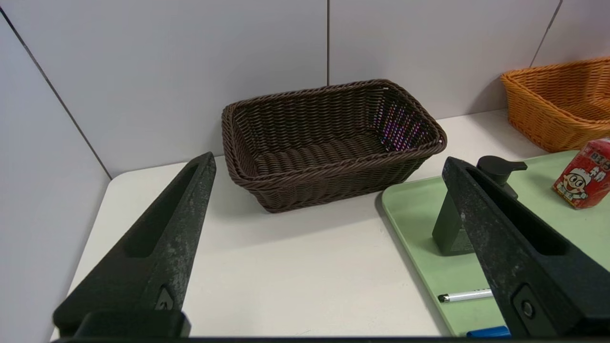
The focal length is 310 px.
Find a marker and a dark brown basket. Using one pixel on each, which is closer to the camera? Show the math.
Marker: pixel (479, 293), depth ~ 34.1 cm
Dark brown basket: pixel (331, 142), depth ~ 56.2 cm
Compare the depths: 34.1 < 56.2
Answer: marker
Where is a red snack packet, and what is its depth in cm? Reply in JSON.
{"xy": [581, 186], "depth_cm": 41.4}
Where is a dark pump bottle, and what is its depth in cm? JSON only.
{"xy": [450, 236], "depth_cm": 36.1}
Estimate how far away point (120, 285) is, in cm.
6.6
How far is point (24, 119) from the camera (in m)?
0.365
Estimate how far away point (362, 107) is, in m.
0.545
